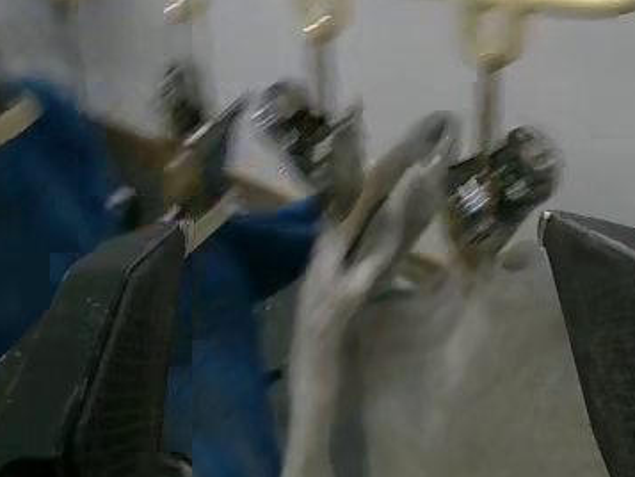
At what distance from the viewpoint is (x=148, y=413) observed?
0.080m

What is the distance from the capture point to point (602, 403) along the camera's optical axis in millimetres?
87

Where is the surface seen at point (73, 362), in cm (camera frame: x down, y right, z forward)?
(1.2, -2.4, 7.0)

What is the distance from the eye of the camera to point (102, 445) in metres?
0.068

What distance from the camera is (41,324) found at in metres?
0.075

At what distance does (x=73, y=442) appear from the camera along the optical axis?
63 mm

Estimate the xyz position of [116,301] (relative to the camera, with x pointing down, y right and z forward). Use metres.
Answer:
(0.007, -0.022, 0.077)

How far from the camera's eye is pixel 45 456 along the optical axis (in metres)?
0.062

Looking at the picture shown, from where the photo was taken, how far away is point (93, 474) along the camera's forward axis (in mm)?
67

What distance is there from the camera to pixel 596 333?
9.0 centimetres

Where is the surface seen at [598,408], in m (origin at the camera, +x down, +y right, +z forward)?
(0.021, 0.035, 0.089)

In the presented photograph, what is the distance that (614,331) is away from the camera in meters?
0.085
